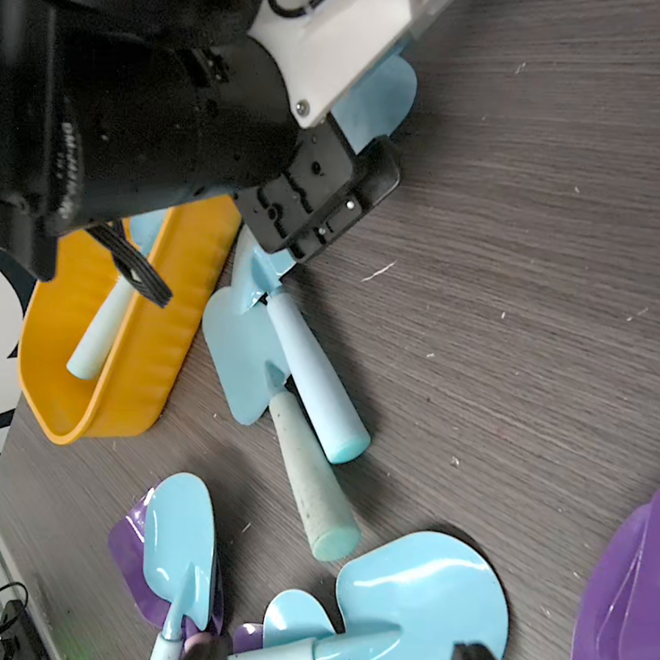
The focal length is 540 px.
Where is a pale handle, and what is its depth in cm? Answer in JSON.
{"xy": [323, 507], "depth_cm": 26.9}
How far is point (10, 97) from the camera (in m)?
0.147
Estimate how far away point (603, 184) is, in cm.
24.5
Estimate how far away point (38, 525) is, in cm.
53.3
